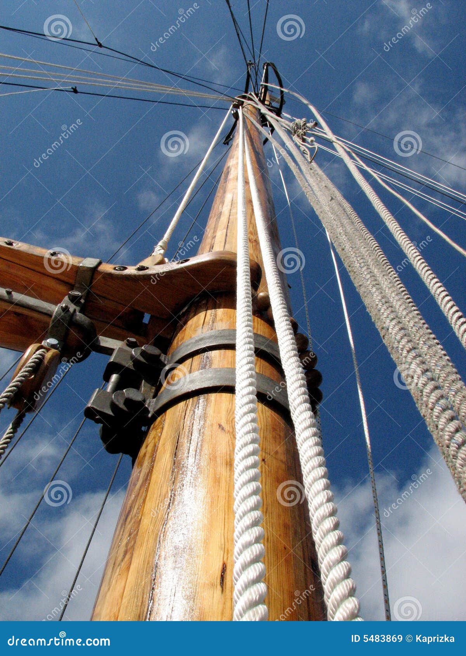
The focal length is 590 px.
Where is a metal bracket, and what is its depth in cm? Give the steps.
Position in the image: (217, 386)
Edge pixels: (149, 401), (286, 387)
Size in the image = sqrt((286 - 149)^2 + (401 - 387)^2) = 138 px
True size: about 25.9 cm
Depth = focal length * true size / size in the image = 590 * 25.9 / 138 = 110.7 cm
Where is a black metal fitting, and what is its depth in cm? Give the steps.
Position in the image: (126, 397)
Edge pixels: (112, 452), (136, 342)
Size in the image = sqrt((136 - 112)^2 + (452 - 342)^2) = 113 px
True size: about 23.2 cm
Depth = focal length * true size / size in the image = 590 * 23.2 / 113 = 121.1 cm
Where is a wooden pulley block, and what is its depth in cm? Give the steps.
Position in the image: (35, 380)
Edge pixels: (23, 410), (47, 347)
Size in the image = sqrt((47 - 23)^2 + (410 - 347)^2) = 67 px
True size: about 14.4 cm
Depth = focal length * true size / size in the image = 590 * 14.4 / 67 = 126.8 cm
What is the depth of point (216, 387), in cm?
109.5
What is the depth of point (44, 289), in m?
1.52
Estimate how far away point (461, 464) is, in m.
0.79
